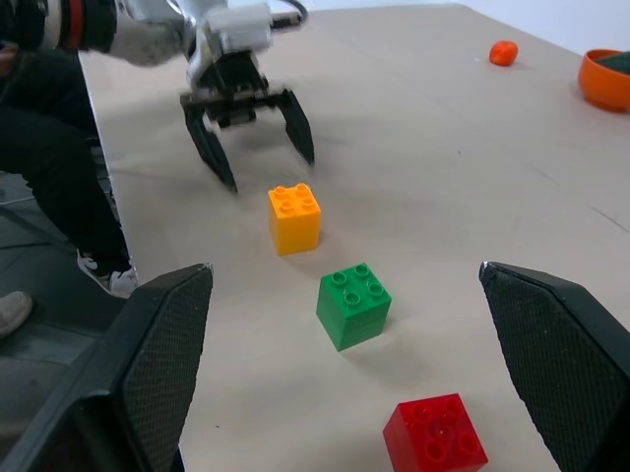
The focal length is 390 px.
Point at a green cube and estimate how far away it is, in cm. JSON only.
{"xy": [352, 302], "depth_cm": 21.2}
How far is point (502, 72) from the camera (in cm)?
57.8
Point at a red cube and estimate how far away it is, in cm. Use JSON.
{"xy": [429, 435], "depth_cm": 16.7}
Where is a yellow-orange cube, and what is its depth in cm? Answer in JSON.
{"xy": [293, 208], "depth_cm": 26.7}
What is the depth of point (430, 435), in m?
0.167
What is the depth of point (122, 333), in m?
0.063
